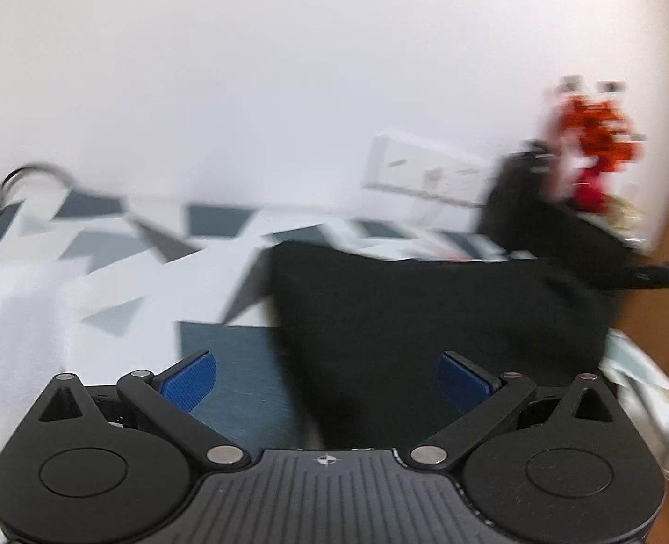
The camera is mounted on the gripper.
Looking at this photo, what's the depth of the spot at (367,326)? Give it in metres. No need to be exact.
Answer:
0.30
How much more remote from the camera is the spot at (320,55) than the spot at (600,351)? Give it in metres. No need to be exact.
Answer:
0.07
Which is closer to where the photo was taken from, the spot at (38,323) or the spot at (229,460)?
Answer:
spot at (229,460)
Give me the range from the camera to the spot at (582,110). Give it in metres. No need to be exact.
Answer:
0.57
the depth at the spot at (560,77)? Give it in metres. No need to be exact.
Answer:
0.62
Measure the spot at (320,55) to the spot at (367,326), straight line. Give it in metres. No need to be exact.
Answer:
0.40
